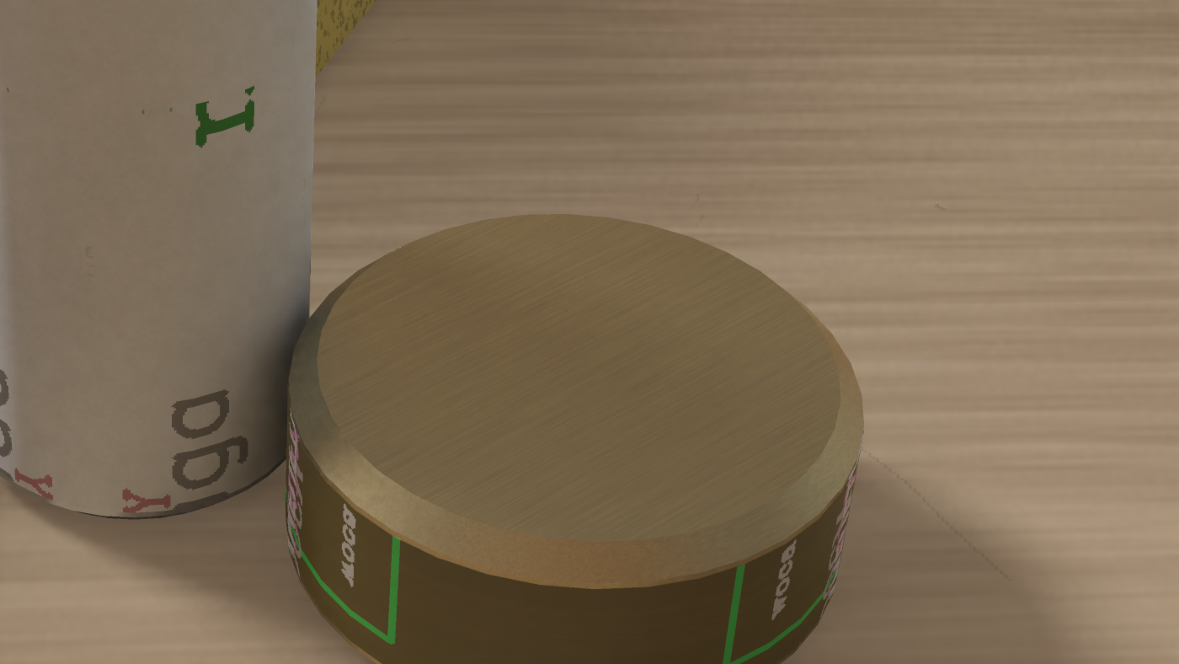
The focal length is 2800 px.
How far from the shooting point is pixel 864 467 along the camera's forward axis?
452 mm

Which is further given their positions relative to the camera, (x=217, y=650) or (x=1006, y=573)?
(x=1006, y=573)

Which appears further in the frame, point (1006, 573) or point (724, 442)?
point (1006, 573)

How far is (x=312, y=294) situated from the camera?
18.77 inches

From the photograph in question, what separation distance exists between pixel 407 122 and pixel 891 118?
0.093 meters

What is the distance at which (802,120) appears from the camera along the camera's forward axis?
1.747 ft

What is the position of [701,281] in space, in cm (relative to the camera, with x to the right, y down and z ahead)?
(1.7, -0.8, 42.9)

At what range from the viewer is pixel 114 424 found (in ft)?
1.349

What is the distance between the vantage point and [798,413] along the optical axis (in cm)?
40.6

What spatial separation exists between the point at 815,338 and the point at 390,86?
0.459 feet

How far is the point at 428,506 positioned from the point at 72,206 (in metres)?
0.065

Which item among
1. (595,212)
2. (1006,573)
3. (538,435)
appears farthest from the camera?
(595,212)

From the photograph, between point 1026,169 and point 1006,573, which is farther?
point 1026,169

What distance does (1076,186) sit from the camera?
1.712 feet

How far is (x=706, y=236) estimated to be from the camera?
500mm

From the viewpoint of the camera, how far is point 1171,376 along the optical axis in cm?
47.8

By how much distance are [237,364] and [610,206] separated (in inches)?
4.37

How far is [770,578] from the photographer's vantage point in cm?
39.2

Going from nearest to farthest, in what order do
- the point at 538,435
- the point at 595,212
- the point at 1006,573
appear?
the point at 538,435, the point at 1006,573, the point at 595,212

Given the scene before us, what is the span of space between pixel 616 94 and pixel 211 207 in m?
0.156

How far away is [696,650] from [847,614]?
4.0 cm

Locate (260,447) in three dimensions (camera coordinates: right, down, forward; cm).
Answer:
(-5.0, 1.8, 42.7)

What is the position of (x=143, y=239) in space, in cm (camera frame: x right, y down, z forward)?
(-6.2, -1.3, 39.1)
